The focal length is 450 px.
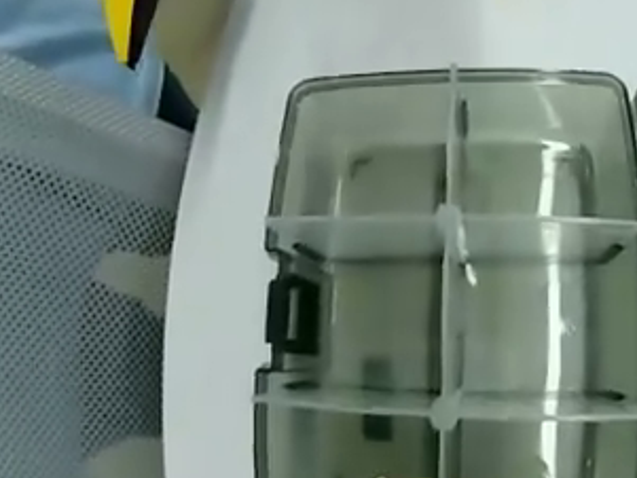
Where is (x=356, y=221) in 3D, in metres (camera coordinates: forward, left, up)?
(0.127, -0.011, 0.005)

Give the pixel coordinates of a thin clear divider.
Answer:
(443, 440)

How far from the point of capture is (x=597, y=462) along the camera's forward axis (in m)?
0.119

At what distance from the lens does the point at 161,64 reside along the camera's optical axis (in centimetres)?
31.4

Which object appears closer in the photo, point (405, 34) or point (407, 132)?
point (407, 132)

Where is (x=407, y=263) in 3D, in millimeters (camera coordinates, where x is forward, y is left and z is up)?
(169, -34, -9)

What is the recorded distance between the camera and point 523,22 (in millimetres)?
182

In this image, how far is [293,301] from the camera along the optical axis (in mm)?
144

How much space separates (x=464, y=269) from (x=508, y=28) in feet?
0.398

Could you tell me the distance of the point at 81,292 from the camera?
21.5cm

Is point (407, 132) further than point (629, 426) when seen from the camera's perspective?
Yes

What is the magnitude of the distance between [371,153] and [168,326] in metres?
0.123

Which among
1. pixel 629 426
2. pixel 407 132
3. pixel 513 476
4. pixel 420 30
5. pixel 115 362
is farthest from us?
pixel 115 362

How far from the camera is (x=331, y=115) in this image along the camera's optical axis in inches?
6.34

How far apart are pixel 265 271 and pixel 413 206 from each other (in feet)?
0.224

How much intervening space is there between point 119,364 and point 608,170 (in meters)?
0.253

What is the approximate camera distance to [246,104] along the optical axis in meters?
0.223

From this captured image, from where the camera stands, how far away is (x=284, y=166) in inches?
5.89
